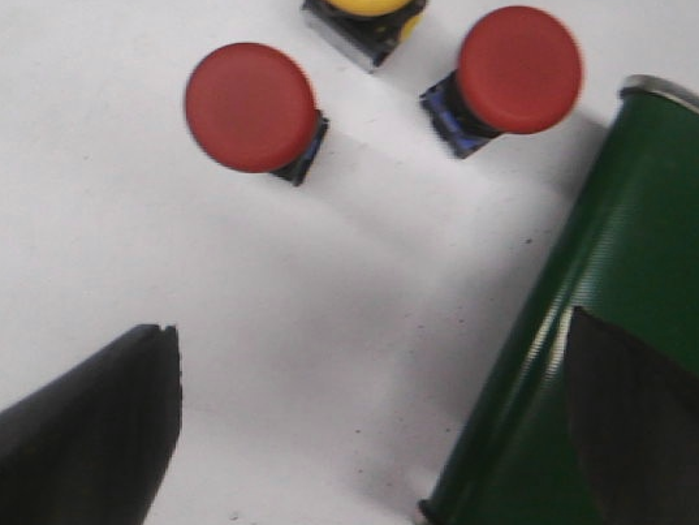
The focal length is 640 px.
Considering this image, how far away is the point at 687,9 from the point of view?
259 mm

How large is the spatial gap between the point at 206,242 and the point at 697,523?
211mm

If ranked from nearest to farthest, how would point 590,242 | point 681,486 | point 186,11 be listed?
point 681,486
point 590,242
point 186,11

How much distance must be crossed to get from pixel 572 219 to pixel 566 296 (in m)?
0.03

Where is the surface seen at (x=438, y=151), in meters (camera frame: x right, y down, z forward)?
(0.037, -0.046, 0.260)

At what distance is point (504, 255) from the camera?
0.861 ft

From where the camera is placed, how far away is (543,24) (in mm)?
186

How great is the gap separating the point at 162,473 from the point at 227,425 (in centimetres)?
15.7

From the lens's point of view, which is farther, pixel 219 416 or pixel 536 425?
pixel 219 416

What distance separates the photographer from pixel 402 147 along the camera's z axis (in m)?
0.26

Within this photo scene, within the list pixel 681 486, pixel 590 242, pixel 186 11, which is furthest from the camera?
pixel 186 11

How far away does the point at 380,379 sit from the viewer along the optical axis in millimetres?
264

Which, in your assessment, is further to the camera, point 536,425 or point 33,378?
point 33,378

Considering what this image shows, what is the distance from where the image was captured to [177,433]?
0.387ft

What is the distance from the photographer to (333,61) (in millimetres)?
258

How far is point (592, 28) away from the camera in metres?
0.26

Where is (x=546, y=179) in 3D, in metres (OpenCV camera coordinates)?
(0.082, -0.035, 0.261)

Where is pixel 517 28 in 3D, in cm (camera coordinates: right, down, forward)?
(5.0, -7.0, 18.5)

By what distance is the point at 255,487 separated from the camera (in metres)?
0.27

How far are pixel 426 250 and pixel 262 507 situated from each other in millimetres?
122

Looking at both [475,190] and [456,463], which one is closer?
[456,463]

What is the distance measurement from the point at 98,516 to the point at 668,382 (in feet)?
0.26
